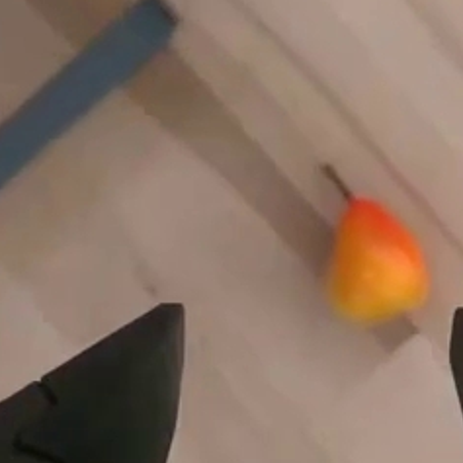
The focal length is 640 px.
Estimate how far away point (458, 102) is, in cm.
20.1
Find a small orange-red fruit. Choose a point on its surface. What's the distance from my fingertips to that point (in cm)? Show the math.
Where the fingertips would meet: pixel (331, 329), depth ≈ 10.9 cm
Small orange-red fruit: pixel (378, 258), depth ≈ 18.6 cm
Forward = object depth - fingertip depth = 18.6 - 10.9 = 7.7 cm
Right of the fingertips ≈ 2.1 cm
Down from the fingertips ≈ -0.8 cm
Distance = sqrt(forward^2 + right^2 + down^2) = sqrt(7.7^2 + 2.1^2 + (-0.8)^2) = 8.0 cm
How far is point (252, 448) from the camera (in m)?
0.212
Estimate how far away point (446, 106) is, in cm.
20.1
